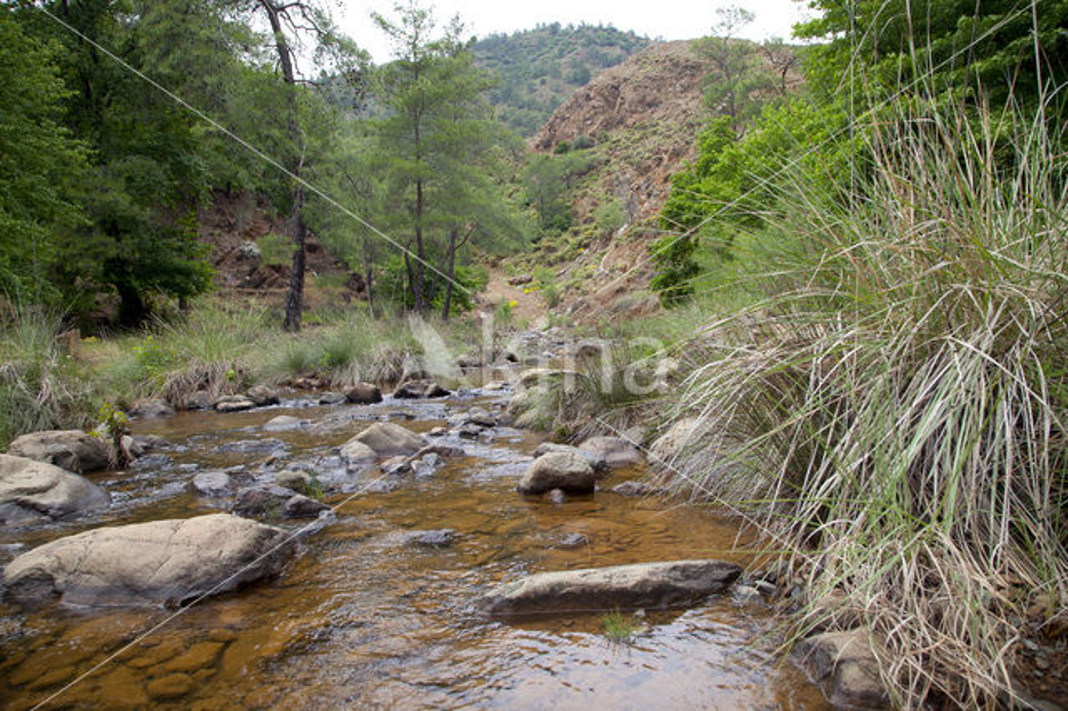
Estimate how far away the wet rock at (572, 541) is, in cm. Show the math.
Edges: (557, 541), (588, 540)
Physical size ~ 15.9 cm
Size in the image = sqrt((588 - 557)**2 + (541 - 540)**2) = 31 px
Focal length ~ 590 px
Distance from the camera = focal length * physical size / size in the image = 590 * 15.9 / 31 = 302.6 cm
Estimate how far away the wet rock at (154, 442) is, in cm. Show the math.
Edges: (135, 443), (170, 442)
Physical size ~ 35.2 cm
Size in the image = sqrt((170 - 135)**2 + (443 - 442)**2) = 35 px
Distance from the camera = focal length * physical size / size in the image = 590 * 35.2 / 35 = 593.4 cm
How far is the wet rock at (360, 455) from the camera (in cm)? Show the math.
Edges: (339, 453), (377, 454)
Physical size ~ 33.0 cm
Size in the image = sqrt((377 - 339)**2 + (454 - 453)**2) = 38 px
Distance from the camera = focal length * physical size / size in the image = 590 * 33.0 / 38 = 512.4 cm
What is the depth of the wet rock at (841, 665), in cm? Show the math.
Edges: (794, 659), (878, 659)
Physical size ~ 23.6 cm
Size in the image = 878 - 794 = 84 px
Distance from the camera = focal length * physical size / size in the image = 590 * 23.6 / 84 = 165.8 cm
